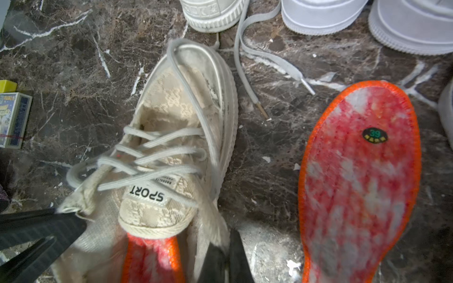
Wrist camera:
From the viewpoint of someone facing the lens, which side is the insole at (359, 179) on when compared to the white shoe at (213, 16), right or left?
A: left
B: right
A: left
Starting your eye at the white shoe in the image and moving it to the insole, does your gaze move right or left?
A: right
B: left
A: right
